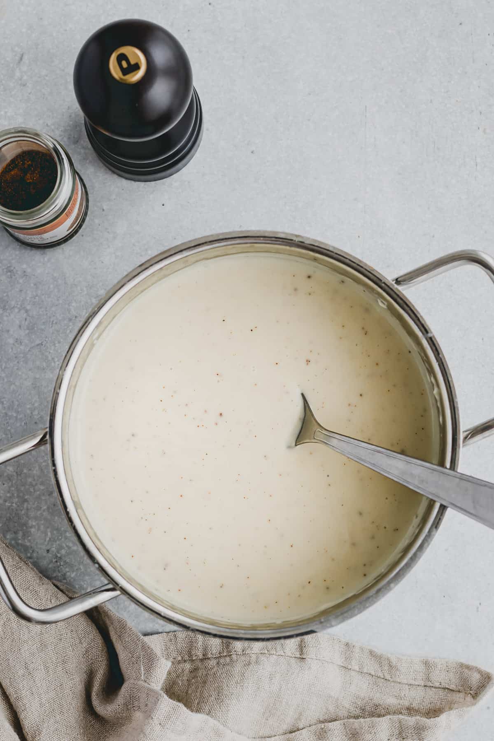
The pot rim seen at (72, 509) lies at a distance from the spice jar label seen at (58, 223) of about 6.2 inches.
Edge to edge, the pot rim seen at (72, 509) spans 8.0 inches.
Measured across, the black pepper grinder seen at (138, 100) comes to 2.2 inches.
